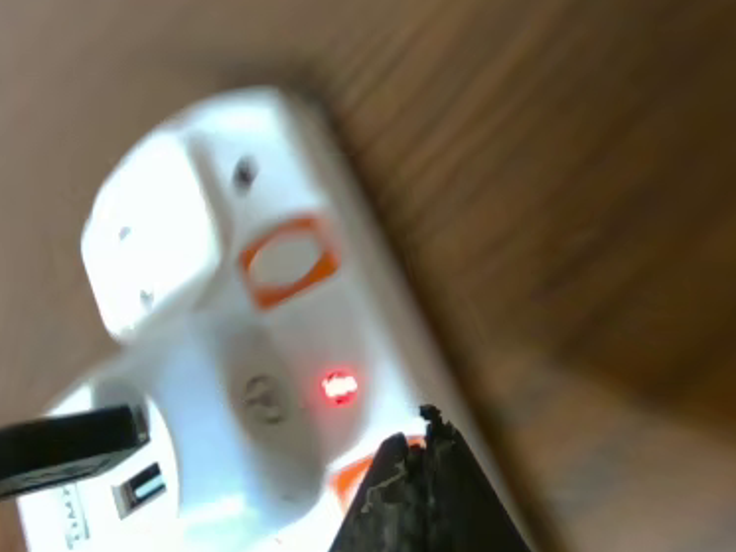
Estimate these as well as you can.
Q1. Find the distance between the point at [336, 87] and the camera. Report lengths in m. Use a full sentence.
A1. The z-distance from the camera to the point at [336, 87] is 0.169 m.

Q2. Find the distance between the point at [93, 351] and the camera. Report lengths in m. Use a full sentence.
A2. The z-distance from the camera to the point at [93, 351] is 0.222 m.

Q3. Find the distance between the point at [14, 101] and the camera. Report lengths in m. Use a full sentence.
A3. The z-distance from the camera to the point at [14, 101] is 0.253 m.

